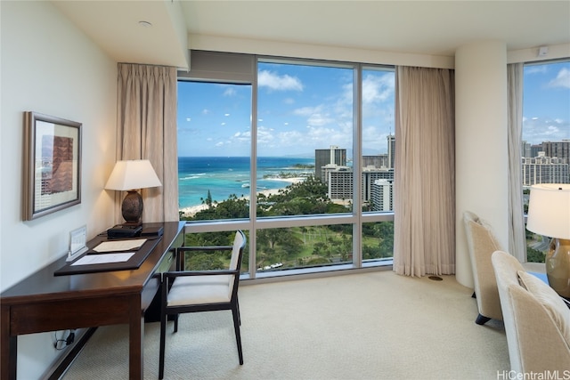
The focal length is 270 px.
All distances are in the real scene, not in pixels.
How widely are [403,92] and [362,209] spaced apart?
5.05 ft

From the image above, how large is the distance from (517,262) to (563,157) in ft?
8.57

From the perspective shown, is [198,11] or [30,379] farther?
[198,11]

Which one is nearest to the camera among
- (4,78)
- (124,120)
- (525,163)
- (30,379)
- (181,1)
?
(4,78)

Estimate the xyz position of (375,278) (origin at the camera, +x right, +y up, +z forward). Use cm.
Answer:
(111, -109, 332)

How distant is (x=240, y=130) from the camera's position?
3.20 meters

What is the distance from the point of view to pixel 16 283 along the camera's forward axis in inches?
56.1

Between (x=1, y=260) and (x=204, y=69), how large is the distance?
7.79ft

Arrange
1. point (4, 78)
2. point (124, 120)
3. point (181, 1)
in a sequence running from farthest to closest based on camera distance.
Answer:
point (124, 120) → point (181, 1) → point (4, 78)

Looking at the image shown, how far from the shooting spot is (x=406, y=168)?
3361mm

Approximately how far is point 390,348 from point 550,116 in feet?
11.5

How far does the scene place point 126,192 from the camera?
8.84 ft

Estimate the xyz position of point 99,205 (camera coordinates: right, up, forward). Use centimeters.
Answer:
(-166, -14, 242)

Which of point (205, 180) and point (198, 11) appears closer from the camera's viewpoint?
point (198, 11)

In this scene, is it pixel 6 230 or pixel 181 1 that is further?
pixel 181 1

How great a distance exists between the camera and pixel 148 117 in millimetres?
2729

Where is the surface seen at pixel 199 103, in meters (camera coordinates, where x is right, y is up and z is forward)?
(-0.98, 0.99, 3.09)

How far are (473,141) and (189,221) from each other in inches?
131

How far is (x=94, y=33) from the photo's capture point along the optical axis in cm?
209

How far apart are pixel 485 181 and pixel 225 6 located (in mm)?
3155

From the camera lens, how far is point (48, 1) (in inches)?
65.4

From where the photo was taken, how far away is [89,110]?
2.20 metres

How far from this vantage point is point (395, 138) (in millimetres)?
3408
